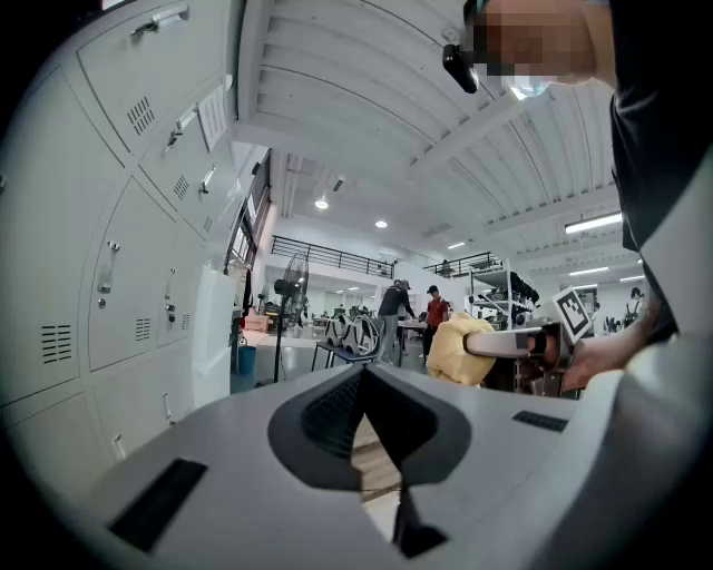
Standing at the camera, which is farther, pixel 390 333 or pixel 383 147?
pixel 390 333

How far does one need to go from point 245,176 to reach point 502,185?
359.1 cm

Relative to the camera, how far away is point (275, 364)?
1504 millimetres

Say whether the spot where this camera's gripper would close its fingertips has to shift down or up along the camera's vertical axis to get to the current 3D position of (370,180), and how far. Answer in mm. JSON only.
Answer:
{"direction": "up", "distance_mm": 1322}

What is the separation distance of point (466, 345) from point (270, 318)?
5.170m

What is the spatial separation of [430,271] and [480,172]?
448.9 centimetres

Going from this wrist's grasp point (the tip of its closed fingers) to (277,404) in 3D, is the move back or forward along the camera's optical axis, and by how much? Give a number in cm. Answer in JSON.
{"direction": "back", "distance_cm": 5.4}

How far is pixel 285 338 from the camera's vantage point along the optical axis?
3736 millimetres

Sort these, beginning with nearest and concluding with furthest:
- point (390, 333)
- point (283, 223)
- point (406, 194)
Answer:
point (406, 194) → point (390, 333) → point (283, 223)

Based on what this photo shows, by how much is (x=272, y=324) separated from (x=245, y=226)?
2.746 metres

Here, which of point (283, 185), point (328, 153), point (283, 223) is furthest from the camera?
point (283, 223)

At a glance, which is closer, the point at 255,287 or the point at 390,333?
the point at 390,333

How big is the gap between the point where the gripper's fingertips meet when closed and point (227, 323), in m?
1.355

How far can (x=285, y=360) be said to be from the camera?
2409 mm

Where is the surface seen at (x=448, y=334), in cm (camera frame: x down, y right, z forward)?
(6.3, 10.9, 18.8)

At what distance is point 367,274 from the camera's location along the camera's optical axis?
20.253 feet

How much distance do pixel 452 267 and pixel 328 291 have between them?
4605 mm

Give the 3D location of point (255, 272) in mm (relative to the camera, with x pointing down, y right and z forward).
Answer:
(-376, -3375, 4930)

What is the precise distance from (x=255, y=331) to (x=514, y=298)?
5342 mm

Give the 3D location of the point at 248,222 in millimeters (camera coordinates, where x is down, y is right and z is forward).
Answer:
(-1462, -2620, 3424)

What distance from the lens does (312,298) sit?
18.585 feet

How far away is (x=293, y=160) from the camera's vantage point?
12.770 feet

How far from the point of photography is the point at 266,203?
5.115 m

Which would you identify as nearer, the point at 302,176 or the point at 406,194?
the point at 406,194

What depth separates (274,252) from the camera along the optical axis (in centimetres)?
576.2

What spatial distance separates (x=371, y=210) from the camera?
5513mm

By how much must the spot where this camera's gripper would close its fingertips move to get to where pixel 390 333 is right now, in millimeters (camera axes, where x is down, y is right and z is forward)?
(787, 506, 2637)
